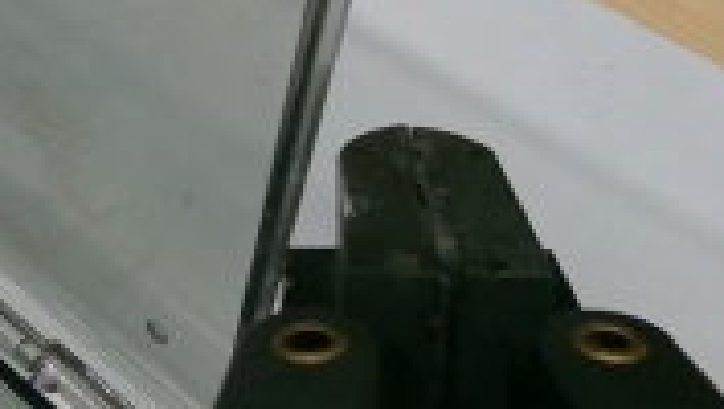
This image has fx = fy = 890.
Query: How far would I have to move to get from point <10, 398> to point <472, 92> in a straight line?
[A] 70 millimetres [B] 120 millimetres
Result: B
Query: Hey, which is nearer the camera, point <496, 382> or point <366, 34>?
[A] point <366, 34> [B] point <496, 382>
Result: B
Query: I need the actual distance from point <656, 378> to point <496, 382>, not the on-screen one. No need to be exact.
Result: 15 millimetres
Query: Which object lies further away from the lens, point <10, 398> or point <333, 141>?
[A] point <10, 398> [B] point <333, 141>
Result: B
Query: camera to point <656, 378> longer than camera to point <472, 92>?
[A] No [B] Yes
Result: A
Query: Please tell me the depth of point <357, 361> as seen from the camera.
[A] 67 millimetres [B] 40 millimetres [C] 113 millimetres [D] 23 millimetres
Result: A
